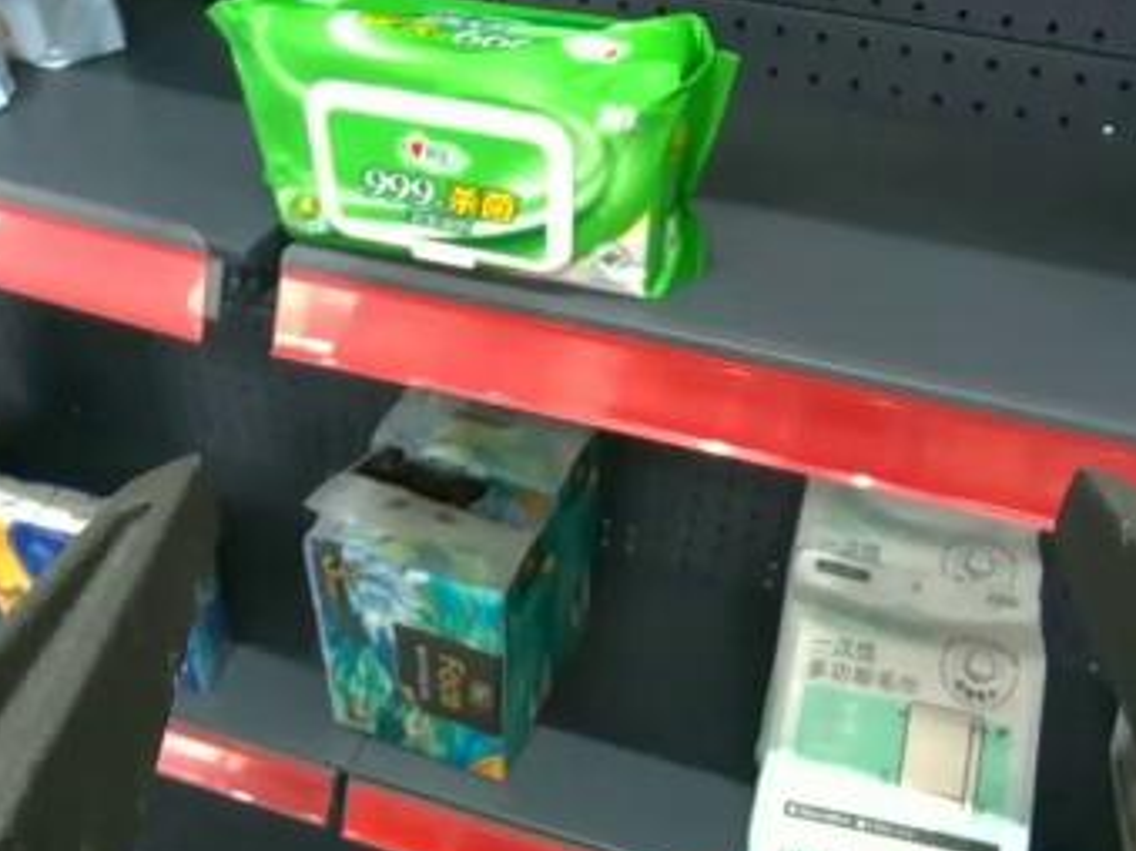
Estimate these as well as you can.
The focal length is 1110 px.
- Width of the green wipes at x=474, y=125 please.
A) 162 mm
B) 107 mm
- B
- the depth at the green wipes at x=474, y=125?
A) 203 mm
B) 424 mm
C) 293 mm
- B
